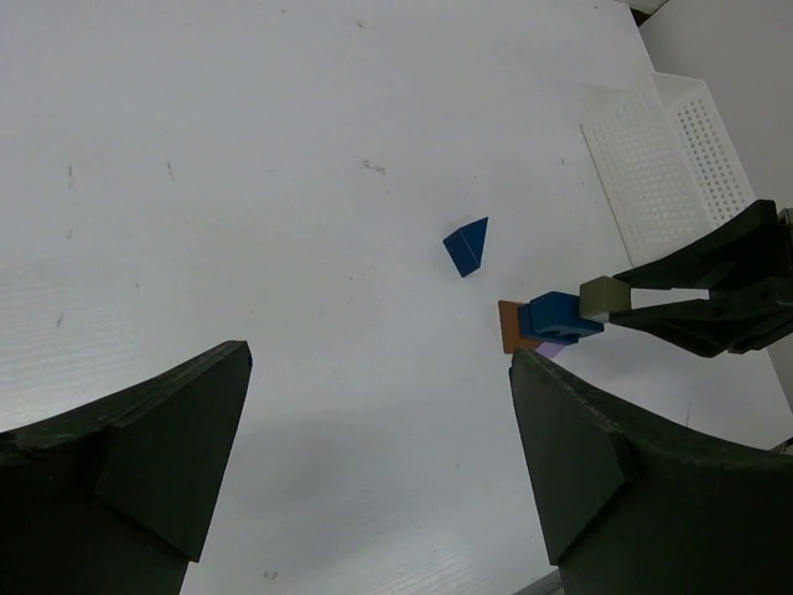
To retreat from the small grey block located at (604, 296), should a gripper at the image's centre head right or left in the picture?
left
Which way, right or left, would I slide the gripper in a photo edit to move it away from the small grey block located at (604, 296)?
left
